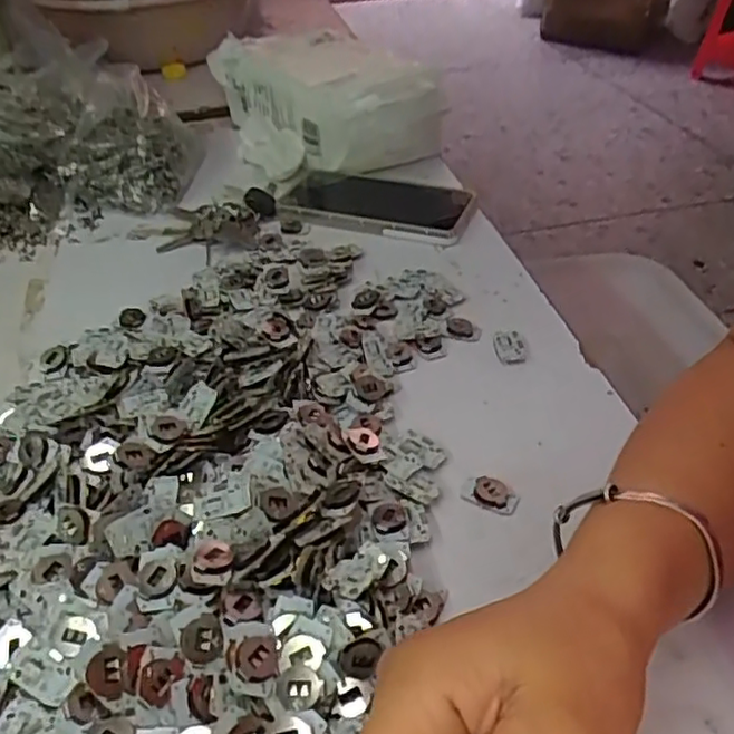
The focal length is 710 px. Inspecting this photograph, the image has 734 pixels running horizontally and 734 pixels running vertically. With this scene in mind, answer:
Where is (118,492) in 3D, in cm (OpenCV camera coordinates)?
(-12.8, 6.5, 36.4)

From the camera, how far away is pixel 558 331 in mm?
484

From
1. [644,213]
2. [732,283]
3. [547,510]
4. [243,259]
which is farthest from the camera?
[644,213]

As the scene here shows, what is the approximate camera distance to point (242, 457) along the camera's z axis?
0.39 meters

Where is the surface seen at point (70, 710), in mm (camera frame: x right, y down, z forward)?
(-121, 140, 287)

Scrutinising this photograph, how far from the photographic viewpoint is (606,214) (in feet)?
6.60

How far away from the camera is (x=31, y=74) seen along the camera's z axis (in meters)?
0.76

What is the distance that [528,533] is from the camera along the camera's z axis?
0.36 m

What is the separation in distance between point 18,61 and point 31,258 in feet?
1.00

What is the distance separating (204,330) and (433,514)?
0.718 feet

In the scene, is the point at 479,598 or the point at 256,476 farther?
the point at 256,476

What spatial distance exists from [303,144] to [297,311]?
224 millimetres

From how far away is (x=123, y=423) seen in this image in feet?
1.36

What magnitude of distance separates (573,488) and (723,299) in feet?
5.30

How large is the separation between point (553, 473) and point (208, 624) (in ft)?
0.66

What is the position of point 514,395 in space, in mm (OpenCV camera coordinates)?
(93, 18, 446)

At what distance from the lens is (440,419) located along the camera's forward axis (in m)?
0.42

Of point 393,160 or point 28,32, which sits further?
point 28,32

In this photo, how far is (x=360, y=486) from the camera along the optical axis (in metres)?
0.37

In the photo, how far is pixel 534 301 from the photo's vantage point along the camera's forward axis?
51.6 centimetres

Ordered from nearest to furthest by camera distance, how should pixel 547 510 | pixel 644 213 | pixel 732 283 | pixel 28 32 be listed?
pixel 547 510 → pixel 28 32 → pixel 732 283 → pixel 644 213

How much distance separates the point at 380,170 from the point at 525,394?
32.6 centimetres
